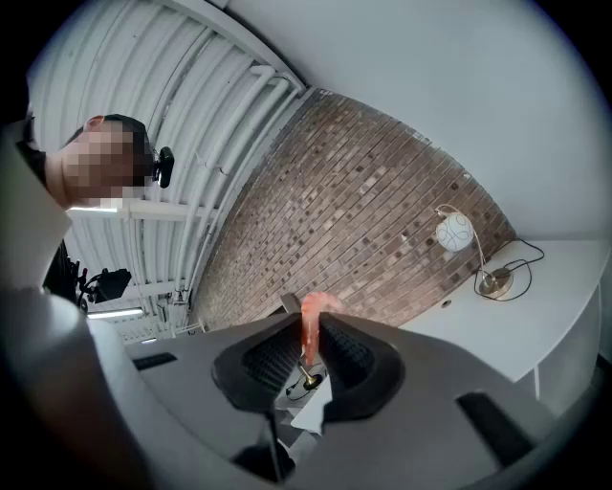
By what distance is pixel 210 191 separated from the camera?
56.76 inches

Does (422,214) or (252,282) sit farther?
(252,282)

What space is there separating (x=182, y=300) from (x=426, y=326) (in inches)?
144.85

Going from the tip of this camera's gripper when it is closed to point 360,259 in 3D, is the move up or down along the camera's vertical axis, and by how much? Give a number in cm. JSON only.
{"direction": "down", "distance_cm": 4.3}

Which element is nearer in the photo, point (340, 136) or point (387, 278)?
point (387, 278)

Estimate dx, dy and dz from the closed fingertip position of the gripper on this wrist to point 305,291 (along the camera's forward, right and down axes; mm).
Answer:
(919, -16, 298)

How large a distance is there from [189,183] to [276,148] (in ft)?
3.642

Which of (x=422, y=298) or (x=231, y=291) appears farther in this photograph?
(x=231, y=291)

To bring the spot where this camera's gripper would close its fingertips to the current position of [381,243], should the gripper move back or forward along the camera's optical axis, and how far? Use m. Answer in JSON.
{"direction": "forward", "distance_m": 0.648}

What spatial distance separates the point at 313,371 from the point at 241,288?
1.090 meters

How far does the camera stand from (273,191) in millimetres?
1201

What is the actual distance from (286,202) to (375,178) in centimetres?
67.6

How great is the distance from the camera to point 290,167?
1.106 meters

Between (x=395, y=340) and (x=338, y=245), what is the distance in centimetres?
84.3

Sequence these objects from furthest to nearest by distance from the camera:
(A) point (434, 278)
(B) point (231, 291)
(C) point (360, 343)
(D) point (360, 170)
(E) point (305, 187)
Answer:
(B) point (231, 291) → (E) point (305, 187) → (D) point (360, 170) → (A) point (434, 278) → (C) point (360, 343)

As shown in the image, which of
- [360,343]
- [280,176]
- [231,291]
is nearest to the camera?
[360,343]

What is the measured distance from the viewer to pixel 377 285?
76.3 centimetres

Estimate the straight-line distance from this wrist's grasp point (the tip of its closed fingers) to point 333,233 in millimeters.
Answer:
829

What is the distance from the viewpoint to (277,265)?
1.172 meters

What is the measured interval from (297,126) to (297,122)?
0.061 m

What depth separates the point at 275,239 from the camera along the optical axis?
1.182 m

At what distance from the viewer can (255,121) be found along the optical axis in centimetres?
95.7

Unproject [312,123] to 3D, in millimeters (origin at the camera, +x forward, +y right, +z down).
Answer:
(995, 29, -993)

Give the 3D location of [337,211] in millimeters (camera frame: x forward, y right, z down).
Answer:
(895, 180, -207)

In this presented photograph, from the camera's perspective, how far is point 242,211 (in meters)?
1.460

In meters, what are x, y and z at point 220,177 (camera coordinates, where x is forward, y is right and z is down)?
(1.192, -0.849, -0.636)

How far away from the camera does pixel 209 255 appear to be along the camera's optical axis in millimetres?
1943
